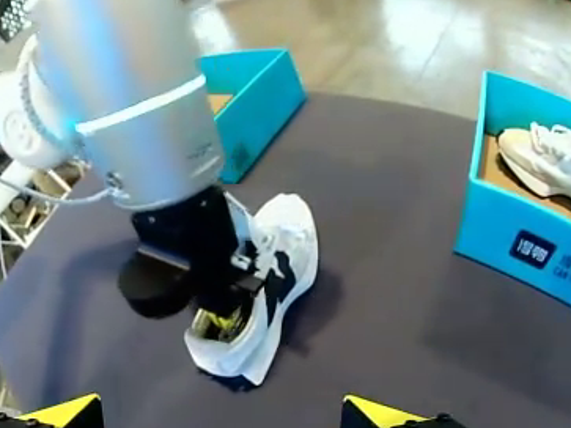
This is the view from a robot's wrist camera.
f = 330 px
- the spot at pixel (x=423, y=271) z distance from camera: 17 inches
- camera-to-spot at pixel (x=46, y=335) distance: 21 inches
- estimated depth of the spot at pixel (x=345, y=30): 119 inches
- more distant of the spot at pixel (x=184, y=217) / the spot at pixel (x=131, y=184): the spot at pixel (x=184, y=217)
